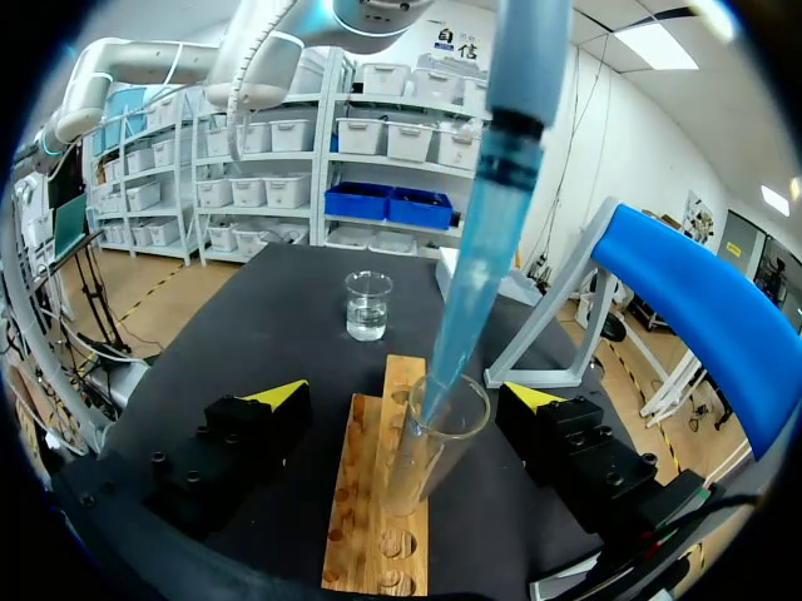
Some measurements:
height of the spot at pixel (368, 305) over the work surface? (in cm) 6.3
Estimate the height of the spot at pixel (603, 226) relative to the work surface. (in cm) 23.4
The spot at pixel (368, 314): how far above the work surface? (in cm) 4.8
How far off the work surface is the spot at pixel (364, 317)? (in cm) 4.3
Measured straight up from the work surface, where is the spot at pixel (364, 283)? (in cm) 7.3
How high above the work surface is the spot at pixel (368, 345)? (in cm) 0.0
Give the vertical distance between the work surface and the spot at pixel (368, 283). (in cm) 7.4
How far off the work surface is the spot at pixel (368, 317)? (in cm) 4.3
